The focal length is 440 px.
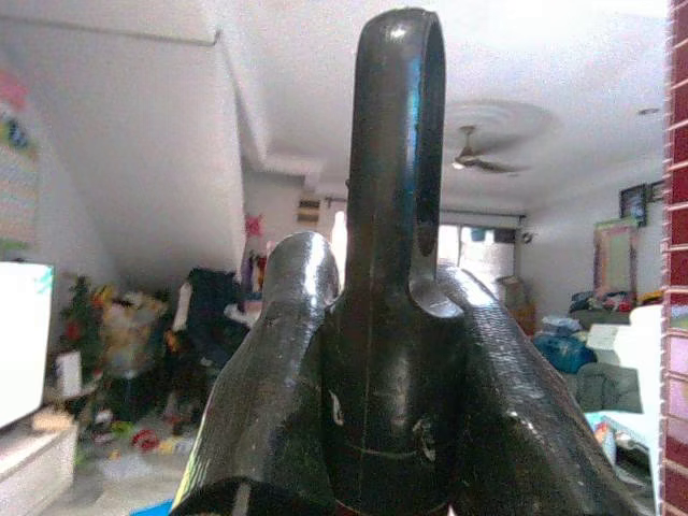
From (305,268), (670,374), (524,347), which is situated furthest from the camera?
(670,374)

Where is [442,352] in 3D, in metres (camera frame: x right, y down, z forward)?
(0.014, 0.014, 0.063)

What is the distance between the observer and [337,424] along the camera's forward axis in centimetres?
6.3

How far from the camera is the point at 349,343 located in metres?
0.064

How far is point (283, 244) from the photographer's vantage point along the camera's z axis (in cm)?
10.1

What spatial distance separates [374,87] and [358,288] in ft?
0.097

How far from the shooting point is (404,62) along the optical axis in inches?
2.57

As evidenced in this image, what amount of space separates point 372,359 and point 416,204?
0.024 metres

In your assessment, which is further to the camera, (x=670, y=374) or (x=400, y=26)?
(x=670, y=374)

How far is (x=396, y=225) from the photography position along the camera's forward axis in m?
0.063

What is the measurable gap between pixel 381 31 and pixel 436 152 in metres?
0.020

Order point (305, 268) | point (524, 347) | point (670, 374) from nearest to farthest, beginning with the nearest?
1. point (524, 347)
2. point (305, 268)
3. point (670, 374)

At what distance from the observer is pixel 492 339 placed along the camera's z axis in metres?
0.062

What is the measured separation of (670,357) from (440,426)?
0.623m

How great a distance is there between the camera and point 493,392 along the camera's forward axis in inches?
2.22

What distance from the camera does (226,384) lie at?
5.7 centimetres

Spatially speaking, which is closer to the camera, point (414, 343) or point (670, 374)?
point (414, 343)

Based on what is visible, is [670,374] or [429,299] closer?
[429,299]

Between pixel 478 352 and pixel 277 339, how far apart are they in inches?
1.12

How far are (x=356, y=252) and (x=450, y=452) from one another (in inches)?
1.23

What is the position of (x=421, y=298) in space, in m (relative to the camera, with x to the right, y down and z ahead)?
(0.011, 0.006, 0.063)

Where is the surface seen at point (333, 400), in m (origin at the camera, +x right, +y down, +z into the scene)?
(-0.002, 0.021, 0.064)

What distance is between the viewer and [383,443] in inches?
2.41
